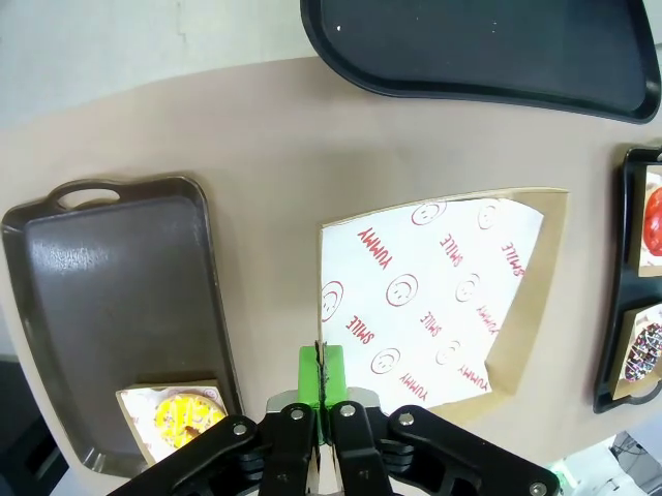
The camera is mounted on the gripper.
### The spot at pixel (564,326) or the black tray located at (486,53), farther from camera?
the spot at pixel (564,326)

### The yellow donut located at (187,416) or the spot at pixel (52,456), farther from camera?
the spot at pixel (52,456)

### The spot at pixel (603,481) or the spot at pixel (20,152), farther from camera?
the spot at pixel (603,481)

